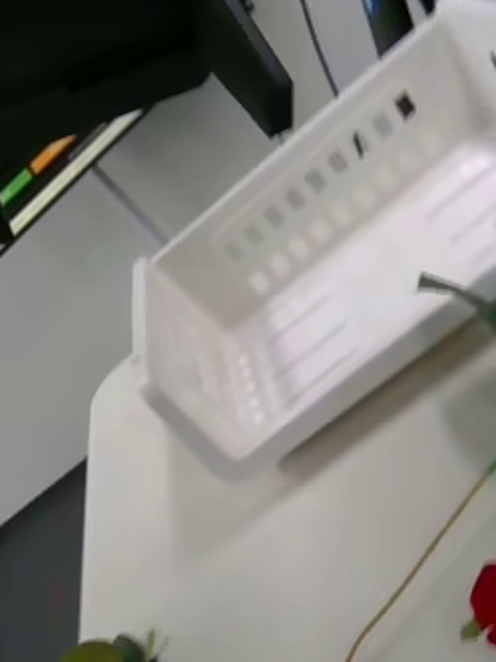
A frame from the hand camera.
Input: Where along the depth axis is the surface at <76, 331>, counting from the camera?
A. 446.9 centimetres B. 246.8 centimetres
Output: B
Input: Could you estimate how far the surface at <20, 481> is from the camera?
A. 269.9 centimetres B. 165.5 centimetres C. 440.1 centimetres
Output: A
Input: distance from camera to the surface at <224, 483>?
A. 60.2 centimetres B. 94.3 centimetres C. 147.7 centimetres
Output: A
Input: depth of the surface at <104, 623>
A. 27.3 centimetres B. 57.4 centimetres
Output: B
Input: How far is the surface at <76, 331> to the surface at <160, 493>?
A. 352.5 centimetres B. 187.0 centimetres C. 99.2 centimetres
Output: B
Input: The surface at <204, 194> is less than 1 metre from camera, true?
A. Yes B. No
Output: B
